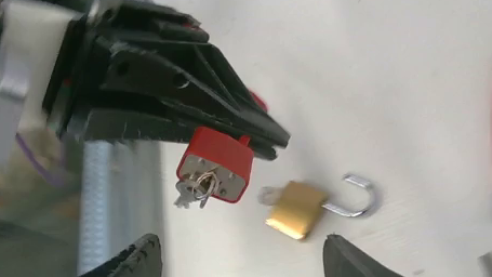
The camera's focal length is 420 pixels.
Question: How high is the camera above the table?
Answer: 0.349 m

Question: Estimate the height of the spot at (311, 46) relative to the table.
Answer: 0.000 m

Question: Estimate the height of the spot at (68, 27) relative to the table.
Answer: 0.262 m

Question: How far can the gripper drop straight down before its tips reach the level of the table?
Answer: 0.222 m

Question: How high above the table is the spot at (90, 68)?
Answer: 0.248 m

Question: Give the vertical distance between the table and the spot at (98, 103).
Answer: 0.233 m

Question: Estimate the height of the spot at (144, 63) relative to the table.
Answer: 0.232 m

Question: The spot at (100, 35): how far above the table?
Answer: 0.254 m

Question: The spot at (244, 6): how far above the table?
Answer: 0.000 m

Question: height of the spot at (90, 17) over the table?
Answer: 0.258 m

